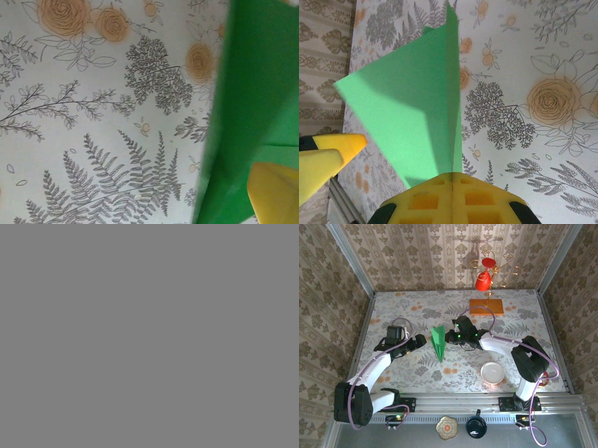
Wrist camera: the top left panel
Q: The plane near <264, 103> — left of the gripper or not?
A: no
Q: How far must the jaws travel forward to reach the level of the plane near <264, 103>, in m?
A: 0.040
